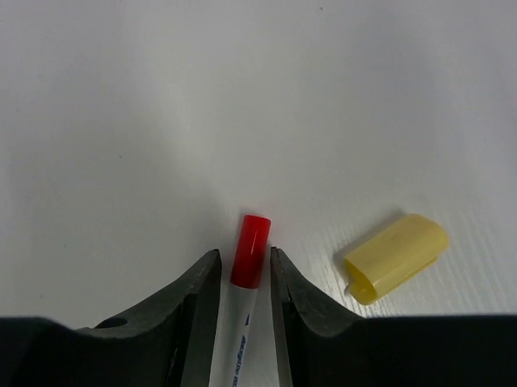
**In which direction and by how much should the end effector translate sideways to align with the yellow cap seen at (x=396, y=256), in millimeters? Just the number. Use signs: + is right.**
61

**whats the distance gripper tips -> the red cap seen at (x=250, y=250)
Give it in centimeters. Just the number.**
0.6

